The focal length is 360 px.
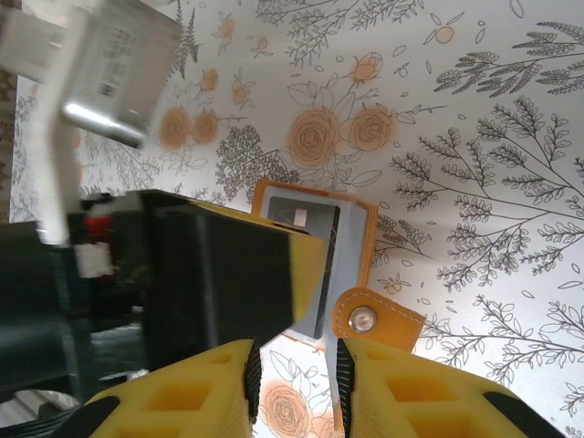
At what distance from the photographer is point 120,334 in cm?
9.9

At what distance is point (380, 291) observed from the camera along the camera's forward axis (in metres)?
0.217

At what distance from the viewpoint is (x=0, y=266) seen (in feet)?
0.342

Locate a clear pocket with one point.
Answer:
(307,219)

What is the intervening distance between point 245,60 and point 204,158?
8.5 cm

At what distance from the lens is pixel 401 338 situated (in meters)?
0.153

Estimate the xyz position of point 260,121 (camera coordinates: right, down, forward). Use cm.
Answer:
(-2.6, -7.3, 26.9)

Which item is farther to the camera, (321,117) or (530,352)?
(321,117)

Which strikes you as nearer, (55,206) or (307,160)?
(55,206)

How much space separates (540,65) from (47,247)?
0.227m

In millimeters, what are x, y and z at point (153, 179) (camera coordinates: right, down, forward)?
(-134, -37, 337)

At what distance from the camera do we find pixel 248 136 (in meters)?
0.275

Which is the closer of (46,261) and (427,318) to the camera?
(46,261)

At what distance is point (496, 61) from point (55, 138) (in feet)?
0.668

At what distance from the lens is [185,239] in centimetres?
11.9

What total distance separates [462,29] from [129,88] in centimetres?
17.9

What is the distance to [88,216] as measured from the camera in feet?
0.348

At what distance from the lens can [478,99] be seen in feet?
0.623
